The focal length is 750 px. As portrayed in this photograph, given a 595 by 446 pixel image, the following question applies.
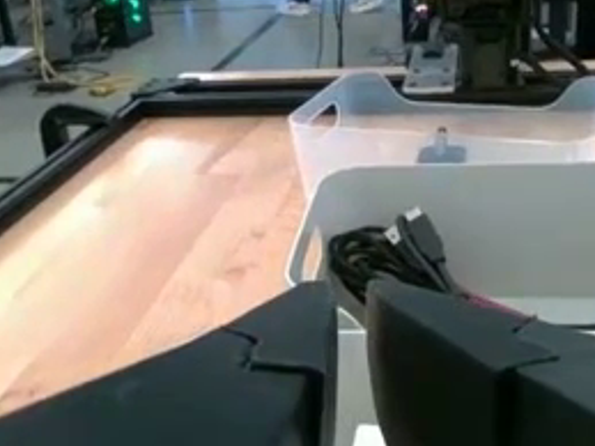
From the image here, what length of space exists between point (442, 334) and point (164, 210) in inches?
20.92

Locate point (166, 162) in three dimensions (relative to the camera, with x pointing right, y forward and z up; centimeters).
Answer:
(-12.2, 68.5, 5.7)

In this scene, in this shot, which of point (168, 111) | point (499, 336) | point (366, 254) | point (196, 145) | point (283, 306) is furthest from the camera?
point (168, 111)

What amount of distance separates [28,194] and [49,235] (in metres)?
0.07

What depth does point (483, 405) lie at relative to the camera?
0.07m

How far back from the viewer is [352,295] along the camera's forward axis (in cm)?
41.5

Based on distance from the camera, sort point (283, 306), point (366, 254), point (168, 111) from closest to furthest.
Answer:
point (283, 306) → point (366, 254) → point (168, 111)

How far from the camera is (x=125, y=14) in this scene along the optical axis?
397.9cm

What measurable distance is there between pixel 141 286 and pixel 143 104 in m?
0.36

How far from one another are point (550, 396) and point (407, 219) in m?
0.37

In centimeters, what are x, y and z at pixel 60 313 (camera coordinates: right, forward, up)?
(-15.0, 46.8, -5.7)

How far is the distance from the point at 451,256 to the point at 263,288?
0.384 ft

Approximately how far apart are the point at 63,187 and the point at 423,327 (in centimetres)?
61.5

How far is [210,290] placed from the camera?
1.553 feet

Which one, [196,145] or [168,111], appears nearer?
[196,145]

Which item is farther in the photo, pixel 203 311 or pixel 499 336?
pixel 203 311

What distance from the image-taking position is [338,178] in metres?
0.43

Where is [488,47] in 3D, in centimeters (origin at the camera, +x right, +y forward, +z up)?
(18.0, 70.1, 16.7)

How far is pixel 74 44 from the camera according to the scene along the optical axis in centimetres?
390.8

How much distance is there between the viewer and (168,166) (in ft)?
2.21

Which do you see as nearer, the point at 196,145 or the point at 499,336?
the point at 499,336

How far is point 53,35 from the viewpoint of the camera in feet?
12.25

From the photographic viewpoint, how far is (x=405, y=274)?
1.347ft
